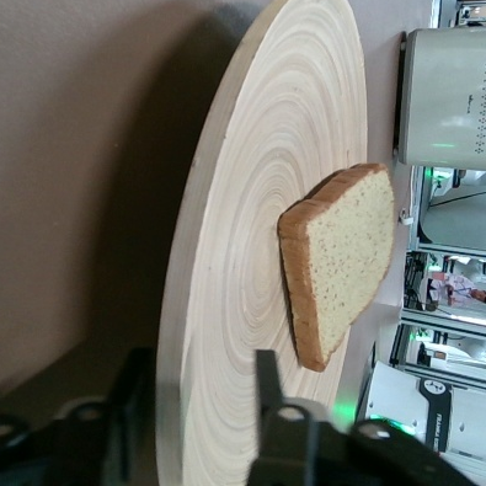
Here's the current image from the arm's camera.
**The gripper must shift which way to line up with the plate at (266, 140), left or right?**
right

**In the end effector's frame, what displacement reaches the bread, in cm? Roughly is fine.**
right by 8, up by 0, forward by 16

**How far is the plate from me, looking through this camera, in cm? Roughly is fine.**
24

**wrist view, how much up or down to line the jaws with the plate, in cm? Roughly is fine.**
up by 8

